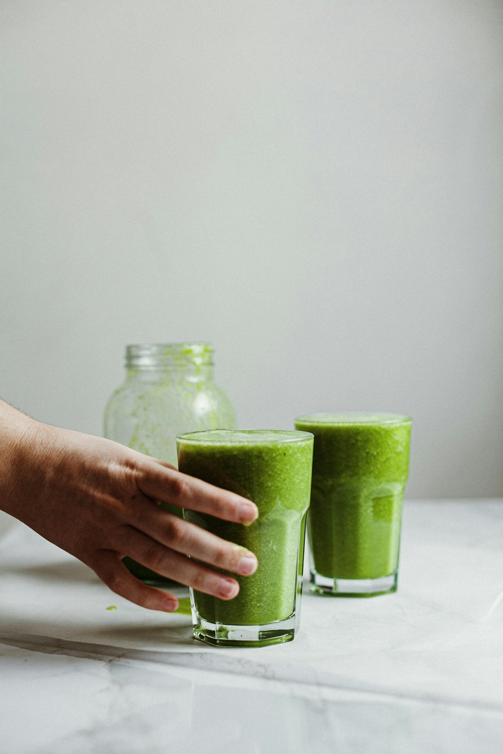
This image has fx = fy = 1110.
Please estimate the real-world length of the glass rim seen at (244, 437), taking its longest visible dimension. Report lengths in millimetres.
From one end to the other, the glass rim seen at (244, 437) is roughly 97 millimetres.
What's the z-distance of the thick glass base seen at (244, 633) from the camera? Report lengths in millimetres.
Along the camera's viewing axis, the thick glass base seen at (244, 633) is 775 millimetres out.
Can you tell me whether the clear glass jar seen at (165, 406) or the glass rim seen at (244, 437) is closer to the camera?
Depth-wise, of the clear glass jar seen at (165, 406) and the glass rim seen at (244, 437), the nearer is the glass rim.
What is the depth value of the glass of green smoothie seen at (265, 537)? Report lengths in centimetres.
The camera sees the glass of green smoothie seen at (265, 537) at a depth of 76.7 centimetres.
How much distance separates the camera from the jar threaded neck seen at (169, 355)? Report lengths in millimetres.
Relative to the camera, the jar threaded neck seen at (169, 355) sits at a depth of 986 millimetres.
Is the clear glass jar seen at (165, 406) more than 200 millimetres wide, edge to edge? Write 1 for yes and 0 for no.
0
